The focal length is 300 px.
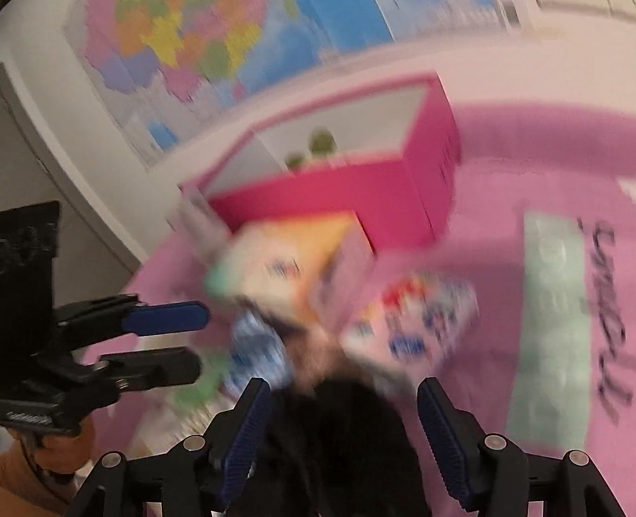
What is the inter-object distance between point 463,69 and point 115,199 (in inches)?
53.36

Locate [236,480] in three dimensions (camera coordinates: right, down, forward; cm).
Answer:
(-2.4, 5.9, 6.4)

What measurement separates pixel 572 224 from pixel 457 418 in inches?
8.45

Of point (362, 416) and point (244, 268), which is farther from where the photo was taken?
point (244, 268)

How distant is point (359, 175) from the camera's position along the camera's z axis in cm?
20.4

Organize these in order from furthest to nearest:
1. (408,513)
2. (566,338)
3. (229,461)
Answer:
(566,338) → (408,513) → (229,461)

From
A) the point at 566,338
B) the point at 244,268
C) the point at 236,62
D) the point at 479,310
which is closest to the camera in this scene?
the point at 566,338

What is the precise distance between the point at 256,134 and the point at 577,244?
1.413 ft

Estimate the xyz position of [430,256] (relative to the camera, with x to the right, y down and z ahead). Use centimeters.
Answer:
(9.0, -0.4, 23.3)

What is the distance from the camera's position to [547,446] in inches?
3.86

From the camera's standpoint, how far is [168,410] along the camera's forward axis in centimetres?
21.3

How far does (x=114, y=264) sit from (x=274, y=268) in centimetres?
147.8

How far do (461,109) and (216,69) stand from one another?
1.288 ft

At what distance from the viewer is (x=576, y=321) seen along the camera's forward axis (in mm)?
133

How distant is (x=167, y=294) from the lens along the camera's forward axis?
41.0 centimetres

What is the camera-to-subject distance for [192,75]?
1.498 ft

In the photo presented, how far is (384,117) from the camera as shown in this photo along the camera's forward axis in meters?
0.331

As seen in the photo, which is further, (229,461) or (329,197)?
(329,197)

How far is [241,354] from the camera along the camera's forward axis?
0.195m

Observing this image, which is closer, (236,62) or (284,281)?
(284,281)

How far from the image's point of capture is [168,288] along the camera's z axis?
0.422 meters

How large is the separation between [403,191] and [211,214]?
0.182 meters

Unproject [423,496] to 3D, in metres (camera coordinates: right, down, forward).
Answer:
(0.050, 0.113, 0.106)
